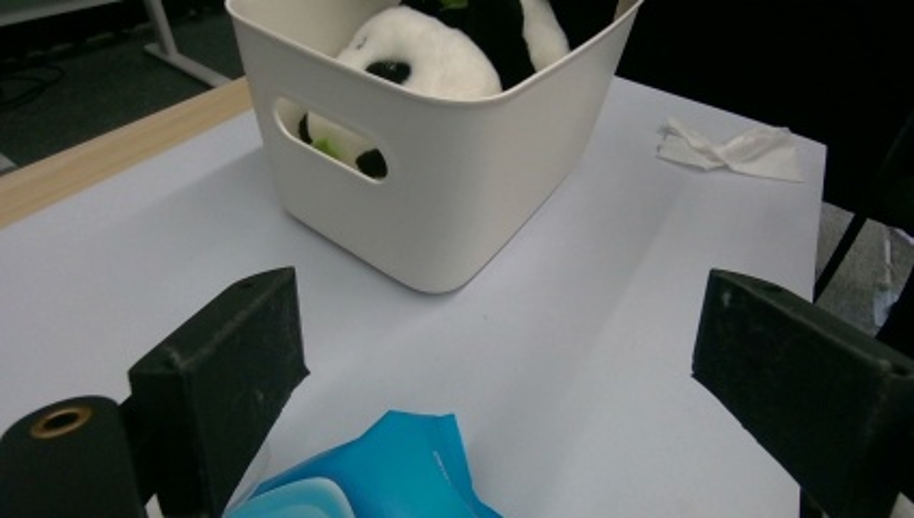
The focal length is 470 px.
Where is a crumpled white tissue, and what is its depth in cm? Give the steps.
Pixel: (734, 152)
Edges: (661, 137), (798, 155)
Size in the image = sqrt((798 - 661)^2 + (155 - 137)^2) = 138 px
Actual size ≈ 14.1 cm
Depth = focal length * actual size / size in the image = 470 * 14.1 / 138 = 48.0 cm
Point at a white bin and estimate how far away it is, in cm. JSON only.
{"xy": [432, 184], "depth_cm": 23.7}
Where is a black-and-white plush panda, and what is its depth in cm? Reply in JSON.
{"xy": [453, 42], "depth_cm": 28.6}
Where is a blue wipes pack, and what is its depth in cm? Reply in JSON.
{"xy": [376, 475], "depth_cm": 16.7}
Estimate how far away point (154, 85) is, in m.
1.83
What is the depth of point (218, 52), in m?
2.07
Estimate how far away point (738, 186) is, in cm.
44.0
